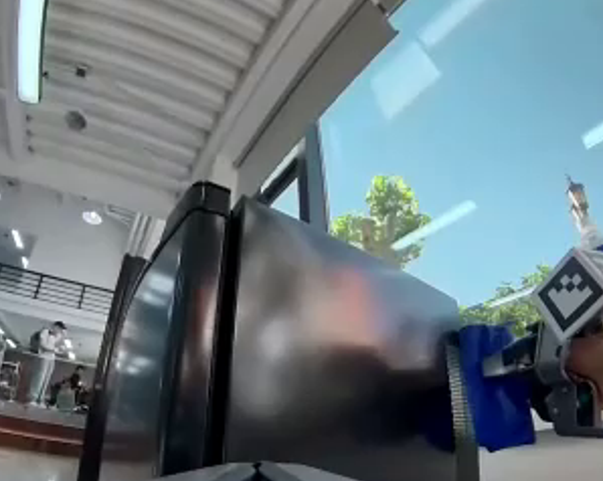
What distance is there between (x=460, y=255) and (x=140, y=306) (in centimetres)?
111.7

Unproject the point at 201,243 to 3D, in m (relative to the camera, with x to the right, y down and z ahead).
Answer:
(-0.072, 0.001, 0.215)

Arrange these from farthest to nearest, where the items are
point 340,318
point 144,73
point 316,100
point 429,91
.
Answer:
point 144,73 → point 316,100 → point 429,91 → point 340,318

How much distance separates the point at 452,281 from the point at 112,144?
3560mm

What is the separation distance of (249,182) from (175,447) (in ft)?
8.433

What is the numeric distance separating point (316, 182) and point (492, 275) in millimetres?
1081

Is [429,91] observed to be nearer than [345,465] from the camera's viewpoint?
No

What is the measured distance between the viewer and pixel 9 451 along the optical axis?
1.105 m

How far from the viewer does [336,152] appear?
6.419 feet

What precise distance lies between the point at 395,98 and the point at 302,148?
62.9cm

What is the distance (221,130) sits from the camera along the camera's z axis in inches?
114.35

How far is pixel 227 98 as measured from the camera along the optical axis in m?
2.852

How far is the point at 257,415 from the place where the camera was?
170mm

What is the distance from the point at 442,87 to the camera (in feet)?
4.887

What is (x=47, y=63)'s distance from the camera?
2.194 m

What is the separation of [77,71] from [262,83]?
5.663 feet

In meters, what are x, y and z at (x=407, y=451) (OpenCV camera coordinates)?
(0.106, 0.189, 0.236)

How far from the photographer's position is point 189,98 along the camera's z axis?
9.200 feet

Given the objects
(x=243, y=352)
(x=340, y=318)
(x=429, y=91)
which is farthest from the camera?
(x=429, y=91)

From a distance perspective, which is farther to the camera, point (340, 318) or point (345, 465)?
point (340, 318)

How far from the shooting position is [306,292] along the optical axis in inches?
9.83

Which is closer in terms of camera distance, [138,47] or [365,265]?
[365,265]

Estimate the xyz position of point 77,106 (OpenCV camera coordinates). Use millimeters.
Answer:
(-2183, -1504, 2630)
